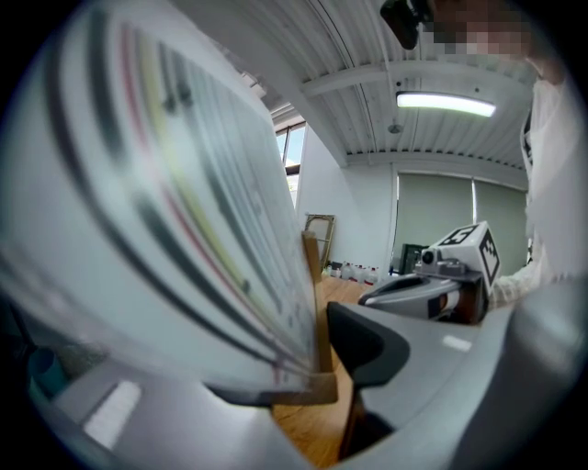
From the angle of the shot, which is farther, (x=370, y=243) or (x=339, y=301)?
(x=370, y=243)

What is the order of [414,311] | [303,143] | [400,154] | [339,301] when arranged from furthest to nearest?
1. [303,143]
2. [400,154]
3. [339,301]
4. [414,311]

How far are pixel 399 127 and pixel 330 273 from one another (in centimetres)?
281.8

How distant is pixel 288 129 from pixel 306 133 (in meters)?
1.26

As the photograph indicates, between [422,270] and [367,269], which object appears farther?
[367,269]

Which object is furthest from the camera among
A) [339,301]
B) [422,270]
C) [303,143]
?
[303,143]

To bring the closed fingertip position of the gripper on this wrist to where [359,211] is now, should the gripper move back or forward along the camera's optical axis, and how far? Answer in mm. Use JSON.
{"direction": "forward", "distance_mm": 2758}

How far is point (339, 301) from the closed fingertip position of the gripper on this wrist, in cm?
58.0

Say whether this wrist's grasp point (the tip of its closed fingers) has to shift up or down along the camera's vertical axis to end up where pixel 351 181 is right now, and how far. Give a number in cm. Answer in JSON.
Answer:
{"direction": "up", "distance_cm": 129.8}

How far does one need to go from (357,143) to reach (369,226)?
178.3 centimetres

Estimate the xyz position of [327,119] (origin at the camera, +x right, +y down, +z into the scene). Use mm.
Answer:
(502, -1881, 1853)

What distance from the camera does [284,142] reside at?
448.4 cm

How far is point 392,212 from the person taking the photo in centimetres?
251.0

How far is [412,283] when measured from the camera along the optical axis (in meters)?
0.14

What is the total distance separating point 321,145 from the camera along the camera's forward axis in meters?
3.41

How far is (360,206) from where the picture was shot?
112.73 inches

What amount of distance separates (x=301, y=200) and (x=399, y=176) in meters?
2.47

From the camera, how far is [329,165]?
327.8cm

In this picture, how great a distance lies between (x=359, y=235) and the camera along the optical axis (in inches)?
111.93

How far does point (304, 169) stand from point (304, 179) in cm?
31.0

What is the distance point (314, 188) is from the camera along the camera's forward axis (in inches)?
136.92

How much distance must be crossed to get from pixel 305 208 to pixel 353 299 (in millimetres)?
3132

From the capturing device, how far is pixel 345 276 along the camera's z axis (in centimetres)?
282.5

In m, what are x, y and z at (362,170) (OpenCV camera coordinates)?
(1.513, -1.490, 2.855)

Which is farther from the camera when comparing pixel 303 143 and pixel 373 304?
pixel 303 143

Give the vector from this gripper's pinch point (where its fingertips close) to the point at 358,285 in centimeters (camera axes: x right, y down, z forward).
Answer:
(40.2, 28.0, 73.3)

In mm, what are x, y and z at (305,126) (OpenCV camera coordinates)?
(301, -3730, 4037)
